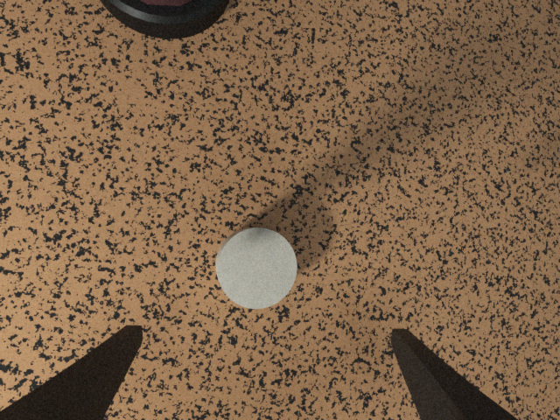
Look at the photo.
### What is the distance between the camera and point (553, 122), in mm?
It's 289mm away.

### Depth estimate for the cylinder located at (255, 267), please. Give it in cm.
It's about 20.1cm away.

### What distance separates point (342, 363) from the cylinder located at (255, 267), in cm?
Roughly 10.0cm.

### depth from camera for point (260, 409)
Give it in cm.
The camera is 22.3cm from point (260, 409).

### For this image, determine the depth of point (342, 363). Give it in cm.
Approximately 23.7cm.

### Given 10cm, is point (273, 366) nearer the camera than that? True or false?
False

